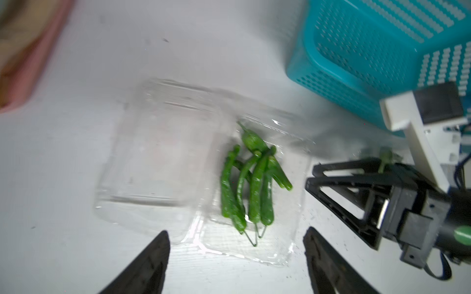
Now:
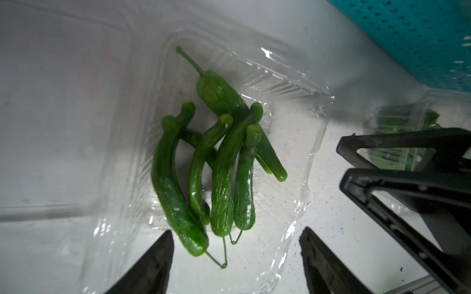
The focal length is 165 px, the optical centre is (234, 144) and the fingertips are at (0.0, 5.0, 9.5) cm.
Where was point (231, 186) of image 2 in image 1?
[259, 193]
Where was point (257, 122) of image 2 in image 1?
[273, 155]
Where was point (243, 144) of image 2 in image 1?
[266, 167]
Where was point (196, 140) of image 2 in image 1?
[242, 165]
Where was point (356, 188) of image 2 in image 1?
[312, 187]
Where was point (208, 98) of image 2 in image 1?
[248, 143]
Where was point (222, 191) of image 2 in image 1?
[254, 192]
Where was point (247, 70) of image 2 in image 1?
[268, 129]
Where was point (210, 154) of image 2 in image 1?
[248, 174]
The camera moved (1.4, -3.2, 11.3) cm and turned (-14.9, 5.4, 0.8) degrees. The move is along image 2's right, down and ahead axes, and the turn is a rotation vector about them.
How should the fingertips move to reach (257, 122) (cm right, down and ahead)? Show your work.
In image 1: (273, 155)
Lens distortion: small, but non-square pixels can throw off triangulation
Depth ≈ 12.6 cm
Right of the camera = (x − centre x) × depth / focal length = (257 − 234) × 12.6 / 165 = 1.8 cm
Down from the camera = (y − centre y) × depth / focal length = (122 − 144) × 12.6 / 165 = -1.7 cm
Offset = (right, down, depth) − fingertips = (1.8, -1.7, 12.6) − (0.0, 5.0, 9.5) = (1.8, -6.7, 3.1) cm
If I closed now, would that point be between the fingertips? no
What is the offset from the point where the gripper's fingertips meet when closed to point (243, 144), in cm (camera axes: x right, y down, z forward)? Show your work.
In image 1: (266, 167)
Lens distortion: small, but non-square pixels can throw off triangulation
Depth ≈ 12.1 cm
Right of the camera = (x − centre x) × depth / focal length = (243 − 234) × 12.1 / 165 = 0.7 cm
Down from the camera = (y − centre y) × depth / focal length = (144 − 144) × 12.1 / 165 = 0.0 cm
Offset = (right, down, depth) − fingertips = (0.7, 0.0, 12.1) − (0.0, 5.0, 9.5) = (0.7, -5.0, 2.6) cm
If I closed now, would that point be between the fingertips? no
